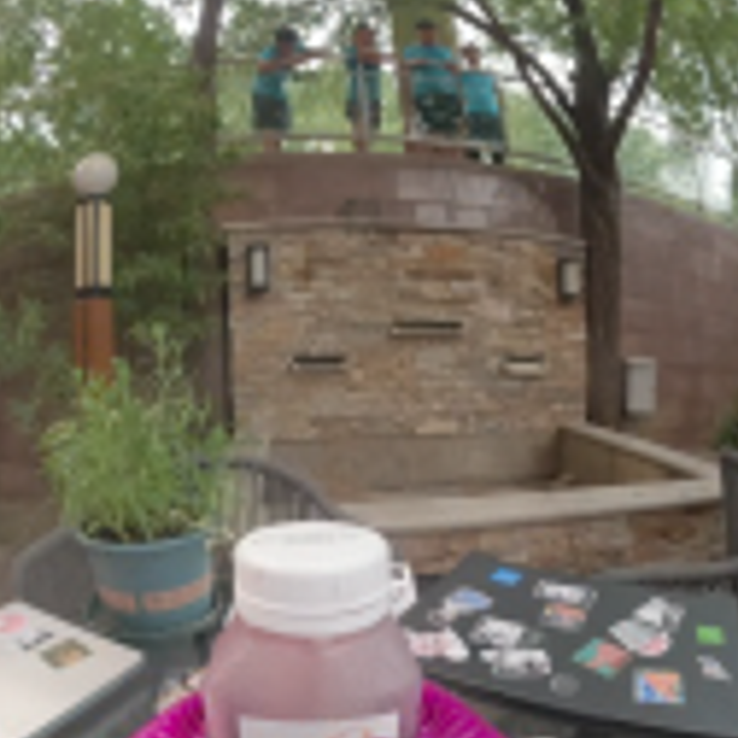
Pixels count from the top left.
How far does the camera sit from the spot at pixel column 576, row 319? Tell me briefly.
Answer: Depth: 3.59 metres.
In terms of distance to the camera, which is greater: the spot at pixel column 676, row 336 or the potted plant located at column 143, row 471? Tell me briefly.
Answer: The spot at pixel column 676, row 336 is further.
Find the depth of the spot at pixel column 219, row 366. Tell me briefly.
Answer: Approximately 3.10 metres.
distance camera the spot at pixel column 301, row 155
Tell me briefly.
Answer: Looks like 3.36 metres.
Compute the norm of the vector from the spot at pixel column 676, row 284 to the potted plant located at column 143, row 471. Tell me briefly.
Answer: Roughly 4.54 metres in a straight line.
